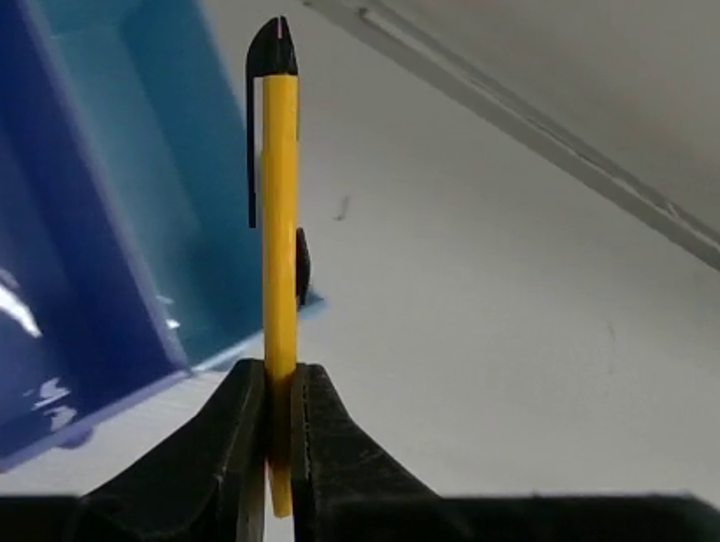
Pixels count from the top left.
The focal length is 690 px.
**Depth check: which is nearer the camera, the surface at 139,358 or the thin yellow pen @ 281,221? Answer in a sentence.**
Measured from the camera, the closer of the surface at 139,358 and the thin yellow pen @ 281,221 is the thin yellow pen @ 281,221.

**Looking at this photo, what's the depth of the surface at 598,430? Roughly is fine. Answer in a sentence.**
By my estimate, the surface at 598,430 is 55 cm from the camera.

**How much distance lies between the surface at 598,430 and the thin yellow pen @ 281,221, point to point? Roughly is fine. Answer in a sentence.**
As the crow flies, the surface at 598,430 to the thin yellow pen @ 281,221 is 50 cm.

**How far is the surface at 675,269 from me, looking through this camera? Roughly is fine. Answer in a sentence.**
The distance between the camera and the surface at 675,269 comes out to 68 cm.

